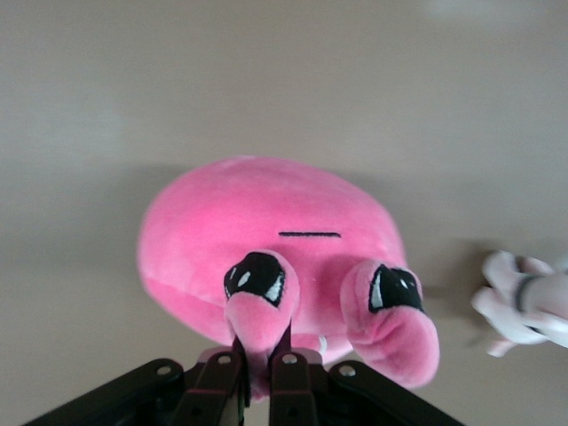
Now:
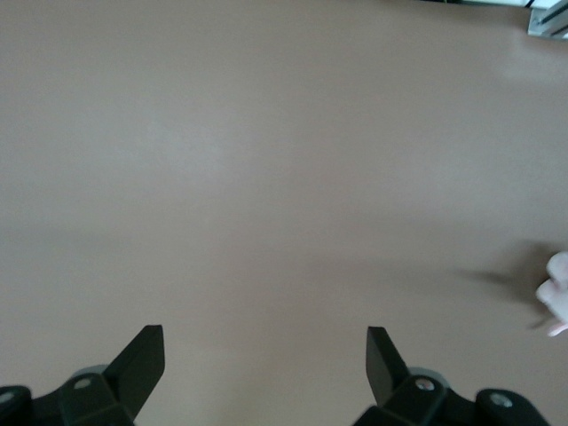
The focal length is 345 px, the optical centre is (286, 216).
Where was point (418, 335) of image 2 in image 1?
hidden
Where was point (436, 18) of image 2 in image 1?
out of view
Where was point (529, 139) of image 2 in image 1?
[462, 106]
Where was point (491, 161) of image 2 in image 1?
[416, 138]
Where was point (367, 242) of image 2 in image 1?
hidden
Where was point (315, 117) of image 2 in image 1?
[154, 74]
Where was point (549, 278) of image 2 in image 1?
[488, 285]
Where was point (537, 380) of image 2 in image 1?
[474, 404]
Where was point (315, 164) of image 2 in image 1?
[163, 151]
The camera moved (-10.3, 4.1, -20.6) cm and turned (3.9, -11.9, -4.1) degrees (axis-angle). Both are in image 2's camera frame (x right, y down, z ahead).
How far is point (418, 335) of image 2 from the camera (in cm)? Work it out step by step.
In image 1: hidden, so can't triangulate
Depth ~ 64.5 cm
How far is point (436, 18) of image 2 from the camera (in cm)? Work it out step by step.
In image 1: out of view, so can't triangulate
Depth ~ 58.2 cm
